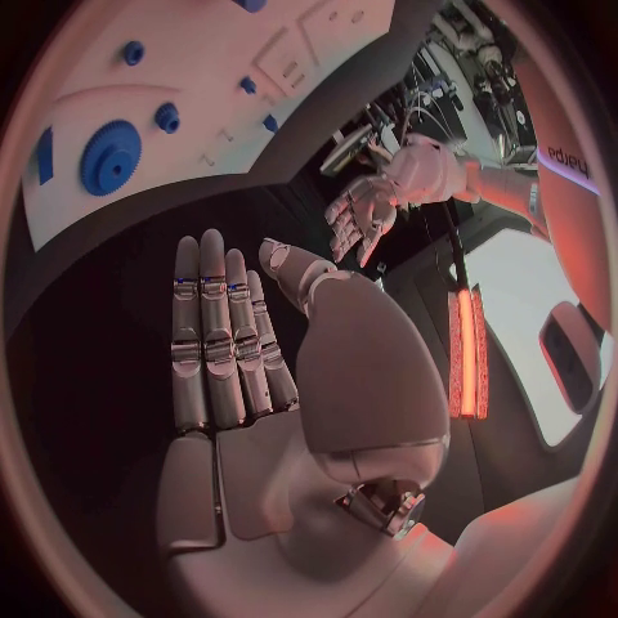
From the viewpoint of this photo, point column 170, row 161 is 15.0 cm away.
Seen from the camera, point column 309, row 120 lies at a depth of 34.2 cm.
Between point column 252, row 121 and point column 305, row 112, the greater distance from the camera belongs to point column 305, row 112.
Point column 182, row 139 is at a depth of 14.0 cm.
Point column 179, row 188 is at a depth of 21.0 cm.
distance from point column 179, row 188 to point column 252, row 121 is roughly 14.6 cm
